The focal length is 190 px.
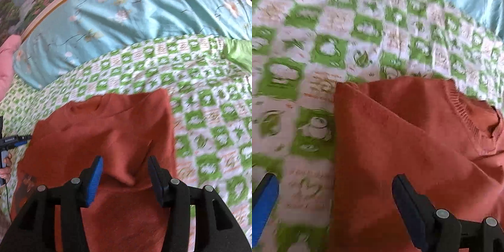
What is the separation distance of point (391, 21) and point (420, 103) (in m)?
0.131

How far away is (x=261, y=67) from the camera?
138 mm

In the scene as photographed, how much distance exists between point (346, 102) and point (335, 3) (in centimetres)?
15.8

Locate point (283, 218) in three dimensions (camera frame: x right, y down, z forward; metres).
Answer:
(-0.062, 0.065, 0.105)

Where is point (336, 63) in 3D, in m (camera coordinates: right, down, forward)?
(-0.041, -0.065, 0.180)

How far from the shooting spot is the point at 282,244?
96mm

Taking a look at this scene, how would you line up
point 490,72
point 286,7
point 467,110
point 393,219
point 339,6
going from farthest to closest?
point 490,72 → point 467,110 → point 339,6 → point 286,7 → point 393,219

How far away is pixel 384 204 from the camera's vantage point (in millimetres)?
125

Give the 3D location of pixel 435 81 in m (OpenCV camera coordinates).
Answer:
(0.075, -0.055, 0.225)

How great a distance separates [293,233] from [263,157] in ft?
0.199

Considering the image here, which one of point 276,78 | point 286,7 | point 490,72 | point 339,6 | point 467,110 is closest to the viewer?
point 276,78

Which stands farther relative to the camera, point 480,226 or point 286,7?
point 286,7

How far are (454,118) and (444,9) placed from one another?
0.747ft

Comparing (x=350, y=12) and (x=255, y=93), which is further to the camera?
(x=350, y=12)

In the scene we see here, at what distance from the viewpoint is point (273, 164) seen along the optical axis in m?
0.117

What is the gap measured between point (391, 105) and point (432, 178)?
0.258ft

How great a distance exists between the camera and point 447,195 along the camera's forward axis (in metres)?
0.150

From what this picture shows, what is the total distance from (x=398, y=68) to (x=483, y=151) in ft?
0.530

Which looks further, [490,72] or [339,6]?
[490,72]

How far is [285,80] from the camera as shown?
0.146m

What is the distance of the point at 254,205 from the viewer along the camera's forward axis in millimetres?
66

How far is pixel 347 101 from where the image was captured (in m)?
0.147

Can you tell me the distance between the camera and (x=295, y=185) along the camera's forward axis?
119 mm
